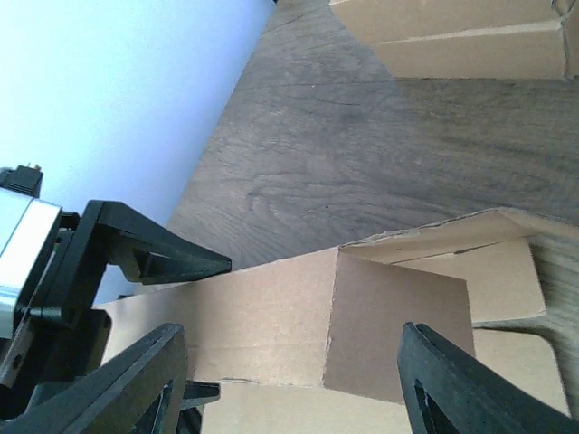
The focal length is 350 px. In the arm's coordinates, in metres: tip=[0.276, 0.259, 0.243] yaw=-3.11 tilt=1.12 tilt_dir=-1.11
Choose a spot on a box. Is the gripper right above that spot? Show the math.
Box: pixel (441, 38)
Going straight down, the gripper lands at: (394, 365)
Error right in the image ~ 0.038 m
Error up in the image ~ 0.281 m
Image right, in the arm's axes = (cos(yaw), sin(yaw)) = (cos(-3.11), sin(-3.11)) = (-1.000, -0.032)
Image up, in the arm's axes = (-sin(yaw), cos(yaw)) = (0.032, -1.000)
Move = error right * image right + error up * image up = 0.038 * (-1.000, -0.032) + 0.281 * (0.032, -1.000) = (-0.029, -0.282) m
New position = tip + move = (0.276, 0.259) + (-0.029, -0.282) = (0.247, -0.023) m
Distance to move = sqrt((-0.029)**2 + (-0.282)**2) = 0.283 m
Lined up (within 0.02 m)? 0.283 >= 0.02, so no
